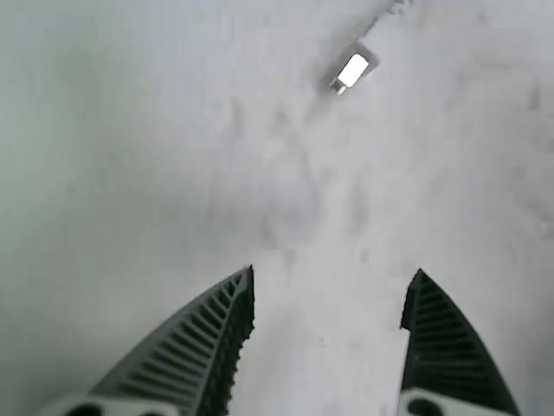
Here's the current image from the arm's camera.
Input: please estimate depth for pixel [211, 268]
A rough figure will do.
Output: Depth: 17 cm.
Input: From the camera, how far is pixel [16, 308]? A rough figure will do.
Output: Depth: 18 cm.
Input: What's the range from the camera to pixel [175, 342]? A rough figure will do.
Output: Looks like 9 cm.
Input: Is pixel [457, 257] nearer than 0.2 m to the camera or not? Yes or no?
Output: yes
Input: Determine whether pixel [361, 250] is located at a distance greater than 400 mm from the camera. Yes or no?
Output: no
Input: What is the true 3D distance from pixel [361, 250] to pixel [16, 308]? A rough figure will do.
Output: The distance is about 16 cm.
